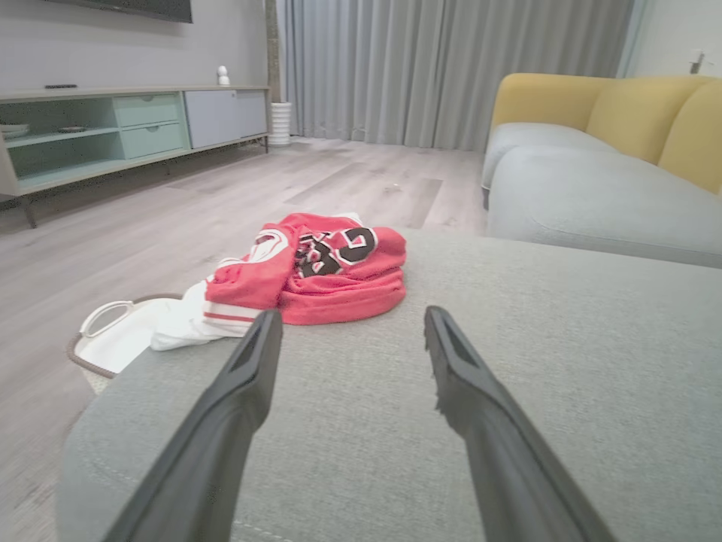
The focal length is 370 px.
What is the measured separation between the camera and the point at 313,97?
3.972 metres

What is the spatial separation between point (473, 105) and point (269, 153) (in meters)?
2.003

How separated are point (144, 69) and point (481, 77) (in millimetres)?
2810

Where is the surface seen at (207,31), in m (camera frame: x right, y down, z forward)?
(-1.148, -1.796, 2.743)

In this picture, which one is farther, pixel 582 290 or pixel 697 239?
pixel 697 239

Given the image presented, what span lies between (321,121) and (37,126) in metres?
2.840

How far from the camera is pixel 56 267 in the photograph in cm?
118.5

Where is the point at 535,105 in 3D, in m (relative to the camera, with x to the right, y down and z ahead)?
(1.234, -1.178, 2.651)

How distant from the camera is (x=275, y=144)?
3.435 meters

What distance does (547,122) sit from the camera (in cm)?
266.4

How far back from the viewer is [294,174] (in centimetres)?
251.4

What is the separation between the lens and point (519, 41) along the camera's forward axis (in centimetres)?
327.9

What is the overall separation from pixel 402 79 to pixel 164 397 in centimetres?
397.1

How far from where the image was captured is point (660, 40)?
237.2 centimetres

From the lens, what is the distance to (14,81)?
1.602m

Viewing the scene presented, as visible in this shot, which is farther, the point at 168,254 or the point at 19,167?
the point at 19,167

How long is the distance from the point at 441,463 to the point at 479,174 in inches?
111.00

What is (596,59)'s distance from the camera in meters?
3.188

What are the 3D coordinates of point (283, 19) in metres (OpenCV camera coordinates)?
(-0.784, -2.536, 3.717)

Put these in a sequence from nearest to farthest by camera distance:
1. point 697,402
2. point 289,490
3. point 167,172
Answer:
point 289,490, point 697,402, point 167,172

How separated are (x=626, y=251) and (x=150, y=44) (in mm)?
2795

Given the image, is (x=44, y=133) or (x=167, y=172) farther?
(x=167, y=172)

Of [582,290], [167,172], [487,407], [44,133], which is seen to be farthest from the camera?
[167,172]
